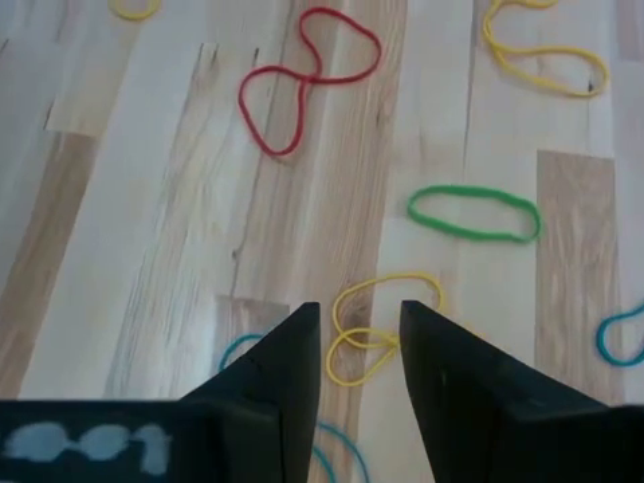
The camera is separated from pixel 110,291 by 238mm.
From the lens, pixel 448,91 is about 272mm away.
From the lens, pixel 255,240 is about 245mm away.
